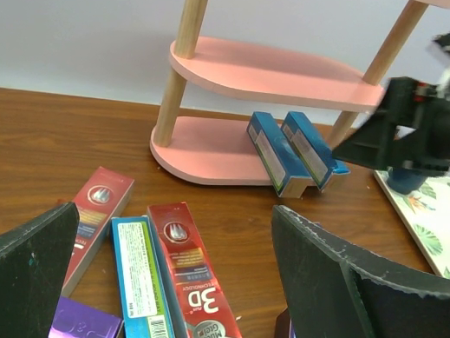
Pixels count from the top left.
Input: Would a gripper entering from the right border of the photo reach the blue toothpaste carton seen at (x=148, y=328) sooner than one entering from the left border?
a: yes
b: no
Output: b
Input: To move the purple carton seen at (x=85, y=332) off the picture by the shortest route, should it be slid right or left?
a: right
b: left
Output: b
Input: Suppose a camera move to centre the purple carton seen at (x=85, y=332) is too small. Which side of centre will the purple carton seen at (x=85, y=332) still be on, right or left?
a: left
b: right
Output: a
